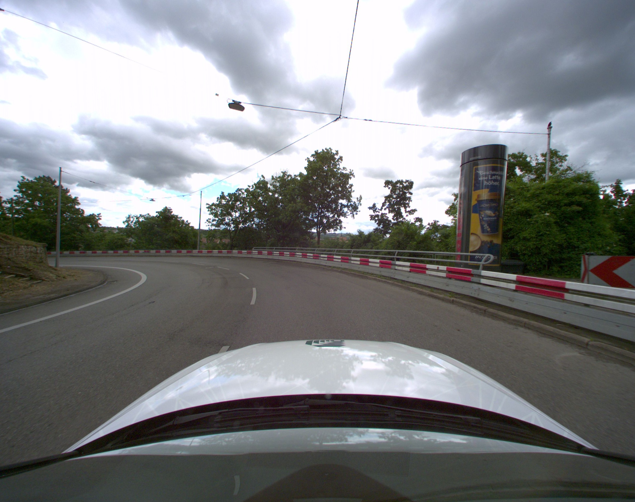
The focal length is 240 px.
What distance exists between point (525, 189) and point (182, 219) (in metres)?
50.9

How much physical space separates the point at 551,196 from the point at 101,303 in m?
19.3

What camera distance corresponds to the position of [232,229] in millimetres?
31017

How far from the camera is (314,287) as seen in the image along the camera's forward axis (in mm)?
9088

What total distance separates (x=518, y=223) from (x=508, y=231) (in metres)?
0.51

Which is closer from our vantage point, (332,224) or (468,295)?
(468,295)

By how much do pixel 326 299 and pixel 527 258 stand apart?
1102cm

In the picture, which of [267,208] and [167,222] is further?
[167,222]

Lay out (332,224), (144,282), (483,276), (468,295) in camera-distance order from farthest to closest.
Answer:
(332,224) → (144,282) → (468,295) → (483,276)

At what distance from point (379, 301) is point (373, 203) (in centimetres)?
1985

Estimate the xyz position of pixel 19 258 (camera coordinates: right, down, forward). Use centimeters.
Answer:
(-1972, 60, 1548)

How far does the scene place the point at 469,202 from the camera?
8.48m

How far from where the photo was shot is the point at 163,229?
43009 millimetres

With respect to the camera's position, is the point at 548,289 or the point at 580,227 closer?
the point at 548,289

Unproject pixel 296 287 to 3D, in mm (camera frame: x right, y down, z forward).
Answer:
(-990, 1475, 9284)

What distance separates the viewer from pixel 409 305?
599 cm

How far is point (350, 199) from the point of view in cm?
2218

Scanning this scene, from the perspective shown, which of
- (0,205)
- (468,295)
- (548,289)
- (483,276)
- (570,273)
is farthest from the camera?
(0,205)

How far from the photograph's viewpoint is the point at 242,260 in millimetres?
25035

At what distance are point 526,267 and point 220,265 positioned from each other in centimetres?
2199

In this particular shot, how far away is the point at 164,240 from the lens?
42.7m

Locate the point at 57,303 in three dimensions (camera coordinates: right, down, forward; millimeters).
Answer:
(-8836, 1790, 7941)

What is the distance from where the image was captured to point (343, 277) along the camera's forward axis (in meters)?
11.3
